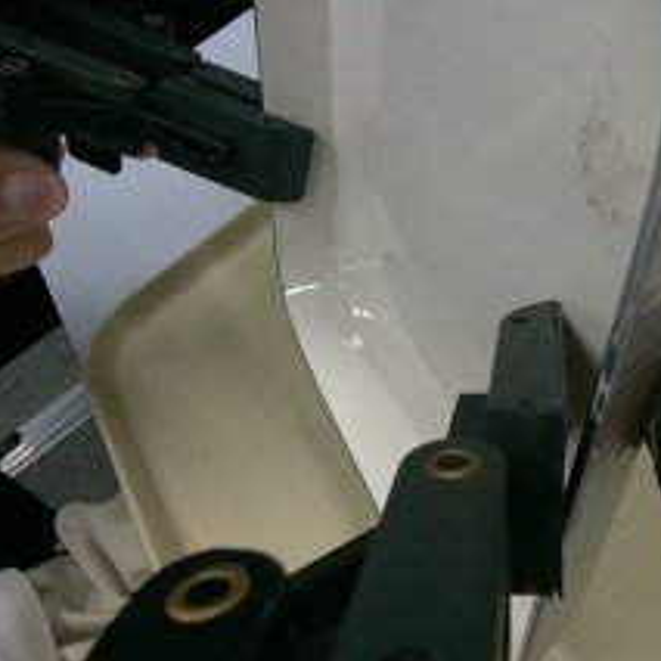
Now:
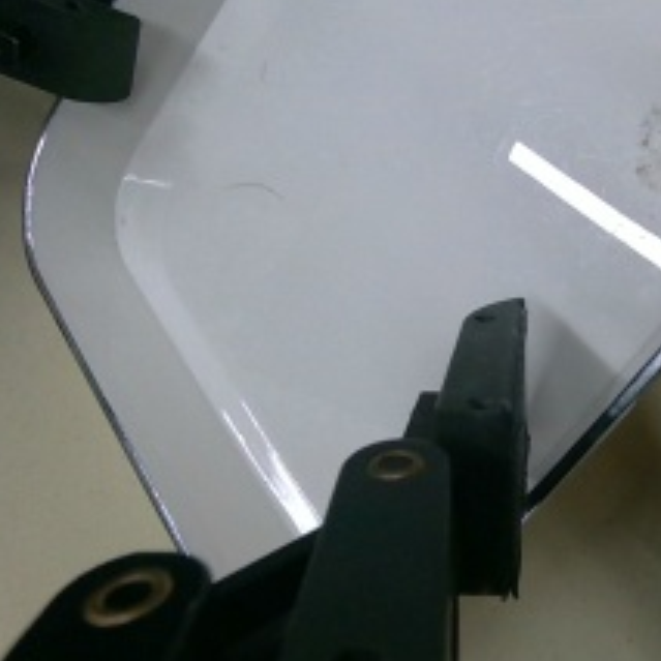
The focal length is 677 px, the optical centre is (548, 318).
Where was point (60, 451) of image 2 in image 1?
[317, 520]
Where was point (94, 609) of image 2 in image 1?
on the gripper
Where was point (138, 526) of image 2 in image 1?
hidden
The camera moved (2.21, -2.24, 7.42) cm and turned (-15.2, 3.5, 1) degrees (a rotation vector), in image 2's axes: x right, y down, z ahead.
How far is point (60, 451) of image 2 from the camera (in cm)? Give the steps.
Match in image 1: (317, 520)
Lens distortion: small
Without the rotation = (317, 520) rotated by (15.2, -3.5, -1) degrees = (283, 341)
Shift in x = 283 - 60 = 223 px
Pixels from centre = 283 - 548 = -265 px
Depth = (focal length · move right - pixels from centre · move ahead) / shift = (677 · 2.21 - (-265) · 7.42) / 223 = (1496.17 - (-1966.3)) / 223 = 3462.47 / 223 = 15.5 cm
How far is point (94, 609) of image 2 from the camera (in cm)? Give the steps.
Match in image 1: it moves with the camera, so can't triangulate
Estimated depth ≈ 5.3 cm
